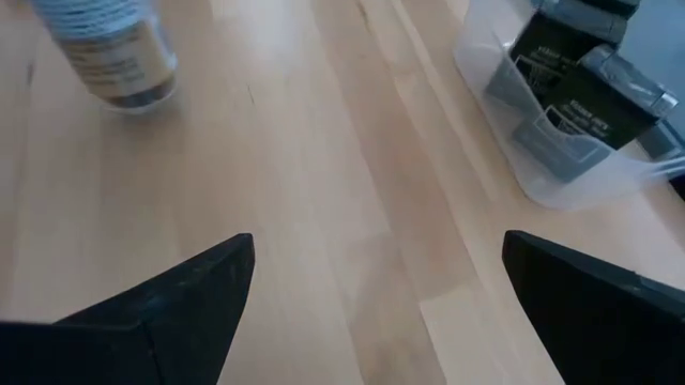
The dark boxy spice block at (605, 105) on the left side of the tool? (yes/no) no
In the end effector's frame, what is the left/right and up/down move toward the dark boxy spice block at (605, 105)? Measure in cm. 14.6 to the right, 3.4 up
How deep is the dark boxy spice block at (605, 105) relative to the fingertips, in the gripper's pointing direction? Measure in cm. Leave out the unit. 11.5
